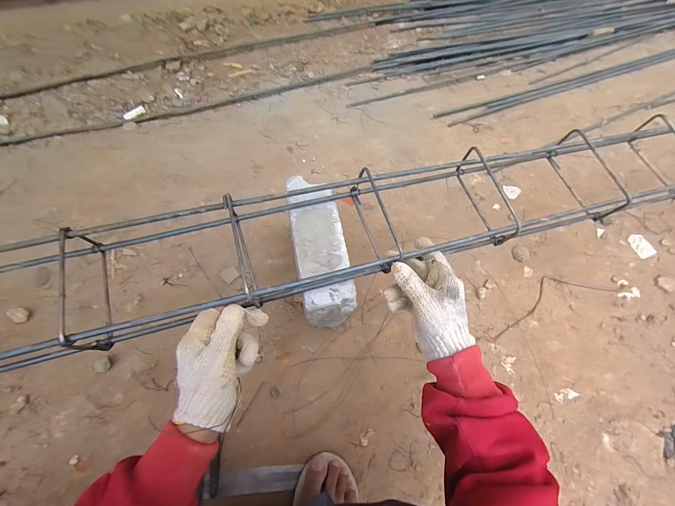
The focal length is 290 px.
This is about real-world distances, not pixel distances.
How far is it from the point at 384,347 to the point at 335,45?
913 millimetres

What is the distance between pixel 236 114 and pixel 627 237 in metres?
1.029

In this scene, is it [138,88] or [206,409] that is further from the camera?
[138,88]

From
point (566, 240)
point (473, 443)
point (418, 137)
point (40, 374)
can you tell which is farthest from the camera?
point (418, 137)

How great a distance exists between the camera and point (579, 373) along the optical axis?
569 millimetres

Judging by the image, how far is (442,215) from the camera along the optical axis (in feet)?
2.297

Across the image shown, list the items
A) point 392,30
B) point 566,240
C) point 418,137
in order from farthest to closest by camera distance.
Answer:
1. point 392,30
2. point 418,137
3. point 566,240

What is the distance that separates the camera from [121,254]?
0.630 meters

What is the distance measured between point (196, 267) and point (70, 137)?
1.478 ft

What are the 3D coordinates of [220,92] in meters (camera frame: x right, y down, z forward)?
(-0.321, -0.439, 0.795)

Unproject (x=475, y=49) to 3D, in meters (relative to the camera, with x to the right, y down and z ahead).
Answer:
(0.449, -0.662, 0.946)

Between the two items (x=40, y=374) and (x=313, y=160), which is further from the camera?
(x=313, y=160)

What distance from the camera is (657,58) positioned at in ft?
3.319

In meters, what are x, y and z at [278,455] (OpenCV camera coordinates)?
(-0.099, 0.345, 0.492)

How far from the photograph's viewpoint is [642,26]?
3.504 ft

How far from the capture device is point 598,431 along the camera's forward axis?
1.723 feet

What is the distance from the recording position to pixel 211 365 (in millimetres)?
294

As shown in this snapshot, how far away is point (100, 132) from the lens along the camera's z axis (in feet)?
2.283

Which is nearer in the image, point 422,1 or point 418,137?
point 418,137

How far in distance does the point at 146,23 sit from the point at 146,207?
62.3 centimetres

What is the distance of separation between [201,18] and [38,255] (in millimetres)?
830

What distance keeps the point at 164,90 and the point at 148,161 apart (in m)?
0.225

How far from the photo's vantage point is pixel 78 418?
500 mm
